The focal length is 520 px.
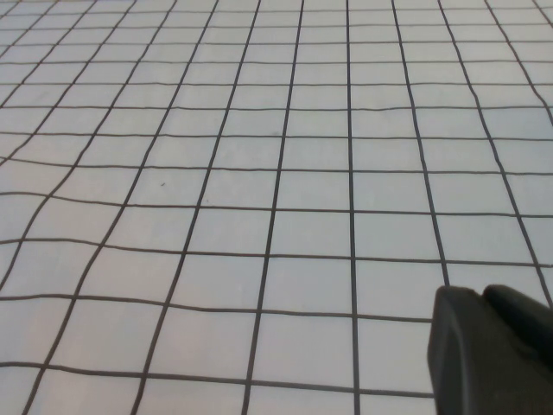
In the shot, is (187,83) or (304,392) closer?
(304,392)

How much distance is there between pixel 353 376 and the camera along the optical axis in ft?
0.826

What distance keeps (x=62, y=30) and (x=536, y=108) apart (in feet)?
1.660

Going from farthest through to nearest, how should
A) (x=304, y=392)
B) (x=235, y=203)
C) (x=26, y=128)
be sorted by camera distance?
1. (x=26, y=128)
2. (x=235, y=203)
3. (x=304, y=392)

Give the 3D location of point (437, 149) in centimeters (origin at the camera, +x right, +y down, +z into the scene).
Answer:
(11.5, -4.6, 38.2)

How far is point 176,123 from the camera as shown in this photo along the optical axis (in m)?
0.441

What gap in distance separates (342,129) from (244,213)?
0.386 feet

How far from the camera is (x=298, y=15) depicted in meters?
0.579

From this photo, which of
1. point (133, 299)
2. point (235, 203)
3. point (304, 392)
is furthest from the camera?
point (235, 203)

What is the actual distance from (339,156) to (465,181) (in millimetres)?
89

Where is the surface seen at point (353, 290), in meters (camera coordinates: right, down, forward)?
(0.042, 0.043, 0.291)

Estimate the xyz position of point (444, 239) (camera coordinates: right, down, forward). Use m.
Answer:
(0.099, 0.016, 0.314)

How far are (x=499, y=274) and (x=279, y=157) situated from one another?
0.174 metres

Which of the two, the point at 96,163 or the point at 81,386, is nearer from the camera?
the point at 81,386

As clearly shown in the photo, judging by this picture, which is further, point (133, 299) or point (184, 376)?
point (133, 299)

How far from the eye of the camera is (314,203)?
1.147ft

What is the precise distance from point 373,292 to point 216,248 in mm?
101

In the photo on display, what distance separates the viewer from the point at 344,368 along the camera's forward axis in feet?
0.834

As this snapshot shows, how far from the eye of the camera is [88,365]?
0.273 m

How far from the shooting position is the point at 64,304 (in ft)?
1.001

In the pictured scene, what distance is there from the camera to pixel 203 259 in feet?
1.049

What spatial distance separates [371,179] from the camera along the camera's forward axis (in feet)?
1.190

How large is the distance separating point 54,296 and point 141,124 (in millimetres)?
183
